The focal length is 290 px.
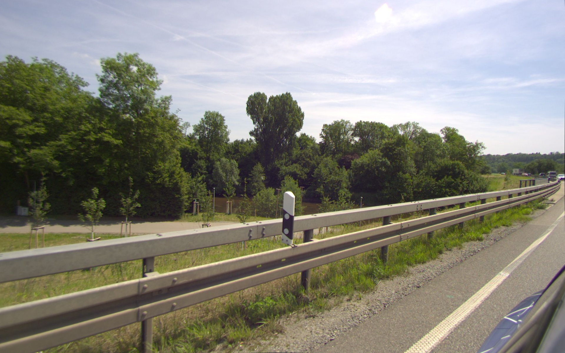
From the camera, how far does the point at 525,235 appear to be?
7273mm

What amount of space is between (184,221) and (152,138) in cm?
1075

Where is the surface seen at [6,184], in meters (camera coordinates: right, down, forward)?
(-31.96, 1.31, 34.30)

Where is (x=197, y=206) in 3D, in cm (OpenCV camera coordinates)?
(-1100, 441, 3953)

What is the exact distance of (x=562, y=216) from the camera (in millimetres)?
10771

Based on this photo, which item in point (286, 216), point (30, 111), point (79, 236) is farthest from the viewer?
point (286, 216)

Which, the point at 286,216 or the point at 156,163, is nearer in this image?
the point at 156,163

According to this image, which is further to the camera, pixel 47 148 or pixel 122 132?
pixel 122 132

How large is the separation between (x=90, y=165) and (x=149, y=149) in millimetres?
6510

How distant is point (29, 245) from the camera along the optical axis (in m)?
21.5

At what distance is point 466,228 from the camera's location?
7.48 metres

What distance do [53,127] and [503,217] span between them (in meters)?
43.1

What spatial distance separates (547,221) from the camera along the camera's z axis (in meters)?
9.65

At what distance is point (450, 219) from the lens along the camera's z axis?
20.3 feet

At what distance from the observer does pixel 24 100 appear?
32262 mm

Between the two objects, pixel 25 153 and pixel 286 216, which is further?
pixel 286 216

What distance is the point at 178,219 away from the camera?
3569 centimetres

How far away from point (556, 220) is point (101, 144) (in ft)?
144

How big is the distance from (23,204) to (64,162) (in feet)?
27.1

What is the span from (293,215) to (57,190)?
101ft

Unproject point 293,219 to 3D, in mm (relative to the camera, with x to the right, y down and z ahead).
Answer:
(2332, 6879, 45526)

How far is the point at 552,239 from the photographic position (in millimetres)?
6814

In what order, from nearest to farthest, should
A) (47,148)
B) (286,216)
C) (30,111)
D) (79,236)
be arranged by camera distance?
(79,236) < (47,148) < (30,111) < (286,216)
